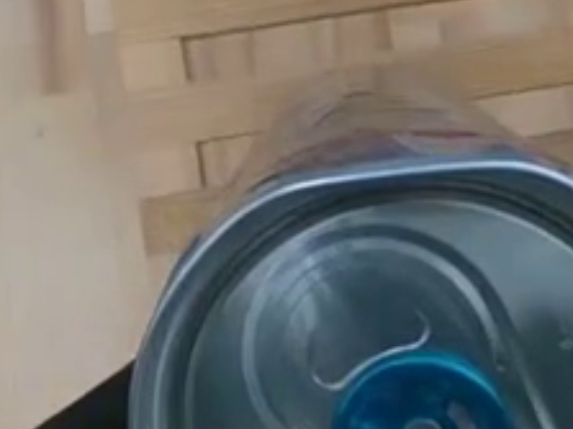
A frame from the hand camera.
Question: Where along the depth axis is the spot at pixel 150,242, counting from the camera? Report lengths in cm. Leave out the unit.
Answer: 20.8

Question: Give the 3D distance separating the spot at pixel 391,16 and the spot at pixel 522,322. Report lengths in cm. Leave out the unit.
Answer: 15.3

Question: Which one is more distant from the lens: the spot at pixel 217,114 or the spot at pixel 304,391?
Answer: spot at pixel 217,114

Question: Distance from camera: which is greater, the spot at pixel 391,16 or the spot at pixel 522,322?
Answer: spot at pixel 391,16

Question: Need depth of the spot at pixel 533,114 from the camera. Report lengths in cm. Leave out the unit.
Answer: 20.9

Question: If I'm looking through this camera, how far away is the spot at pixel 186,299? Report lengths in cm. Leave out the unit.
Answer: 7.3

